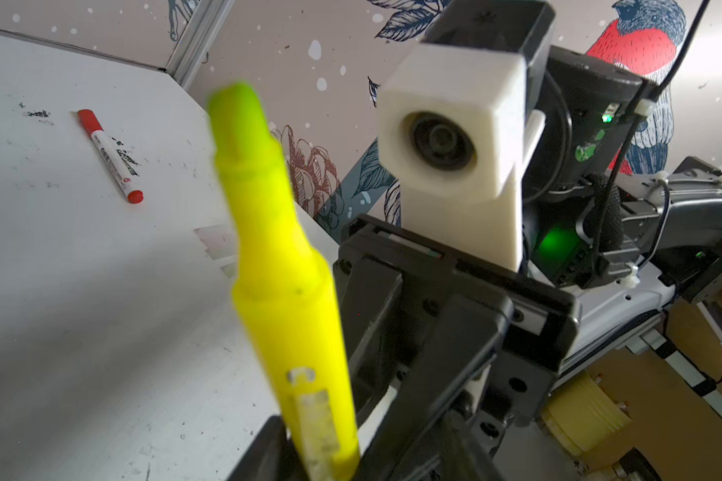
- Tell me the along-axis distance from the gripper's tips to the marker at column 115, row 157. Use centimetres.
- approximately 34 cm
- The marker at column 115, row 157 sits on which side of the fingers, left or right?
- left
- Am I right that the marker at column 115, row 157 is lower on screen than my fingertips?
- no
